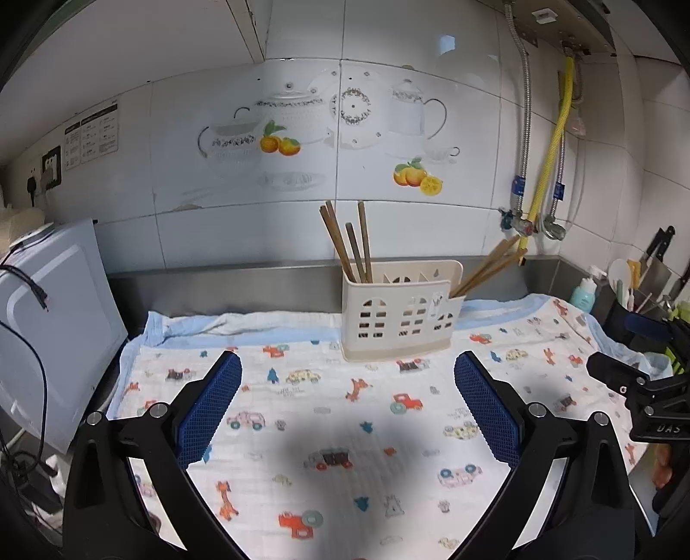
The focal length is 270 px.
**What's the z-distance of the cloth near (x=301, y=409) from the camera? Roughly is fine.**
Estimated at 0.32 m.

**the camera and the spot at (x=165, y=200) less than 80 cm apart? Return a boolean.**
True

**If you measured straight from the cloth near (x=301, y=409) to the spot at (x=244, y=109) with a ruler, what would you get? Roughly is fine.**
The distance is about 0.45 m.

